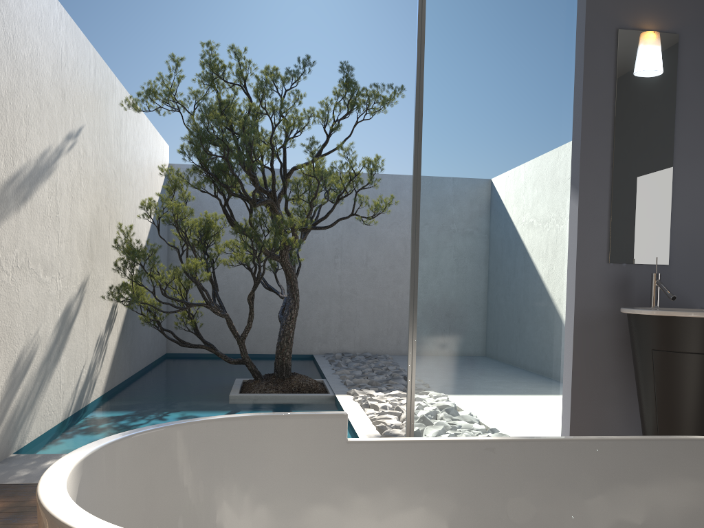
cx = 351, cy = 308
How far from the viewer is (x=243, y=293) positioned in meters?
9.00

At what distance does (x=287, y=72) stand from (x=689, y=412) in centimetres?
462

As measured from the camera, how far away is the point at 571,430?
337 cm

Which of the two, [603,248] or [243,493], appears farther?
[603,248]

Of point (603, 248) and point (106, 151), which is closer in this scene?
point (603, 248)

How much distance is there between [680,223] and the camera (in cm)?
340

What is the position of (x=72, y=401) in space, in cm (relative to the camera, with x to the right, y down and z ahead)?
(-217, 73, 473)

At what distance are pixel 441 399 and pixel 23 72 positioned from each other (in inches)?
125

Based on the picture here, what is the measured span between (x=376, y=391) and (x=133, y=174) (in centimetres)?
352

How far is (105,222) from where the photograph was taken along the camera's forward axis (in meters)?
5.55

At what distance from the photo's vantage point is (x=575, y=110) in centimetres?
337

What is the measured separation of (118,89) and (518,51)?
4.15m

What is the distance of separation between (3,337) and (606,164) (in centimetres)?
353

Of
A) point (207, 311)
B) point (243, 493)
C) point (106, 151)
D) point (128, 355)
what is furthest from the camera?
point (207, 311)

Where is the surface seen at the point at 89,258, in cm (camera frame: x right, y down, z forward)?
(-220, -41, 510)

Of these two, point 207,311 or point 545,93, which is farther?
point 207,311

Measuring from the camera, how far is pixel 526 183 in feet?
11.1

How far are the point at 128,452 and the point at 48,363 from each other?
3289mm

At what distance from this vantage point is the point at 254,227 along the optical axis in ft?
18.6

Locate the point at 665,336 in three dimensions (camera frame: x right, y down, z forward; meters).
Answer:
(1.45, 0.13, 2.82)

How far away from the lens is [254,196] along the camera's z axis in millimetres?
5203

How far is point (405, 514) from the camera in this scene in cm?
163

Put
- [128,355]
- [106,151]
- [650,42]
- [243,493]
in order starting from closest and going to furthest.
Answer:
[243,493], [650,42], [106,151], [128,355]
